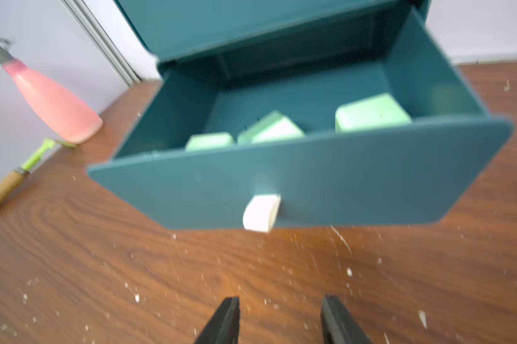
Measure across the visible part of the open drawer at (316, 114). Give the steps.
Actual size ~ 18.2 cm
Edges: (142, 114), (493, 114)
Size in the image = 493 - 142 = 351 px
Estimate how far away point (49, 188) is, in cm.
40.7
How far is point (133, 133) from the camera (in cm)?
13.4
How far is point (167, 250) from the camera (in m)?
0.250
